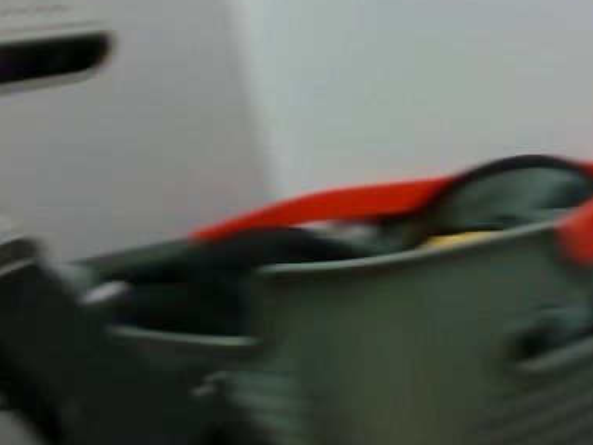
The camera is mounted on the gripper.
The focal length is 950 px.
Measure how far the perforated grey box at (502, 365) and the point at (483, 395) are from each other.
approx. 0.017 meters
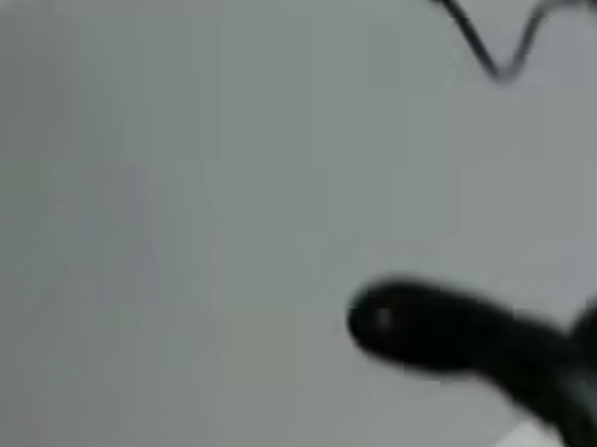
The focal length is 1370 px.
Measure how far the point at (175, 436) and the point at (511, 266) are from each other.
approx. 0.238 meters
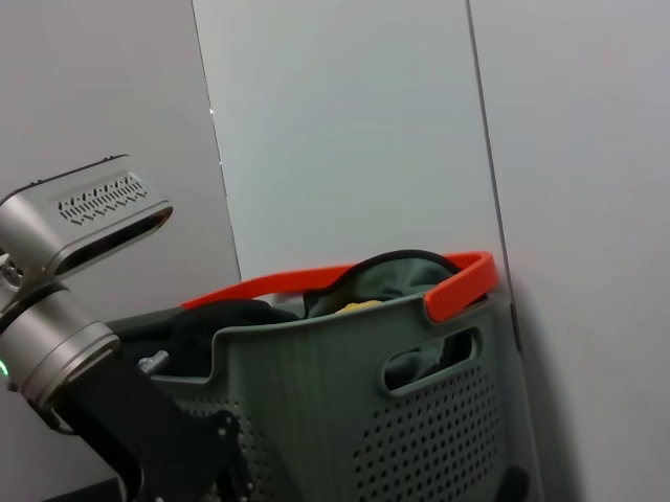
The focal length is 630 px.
Measure how far the pale wall at (345, 137) and the box at (419, 419) are from each other.
approx. 0.330 meters
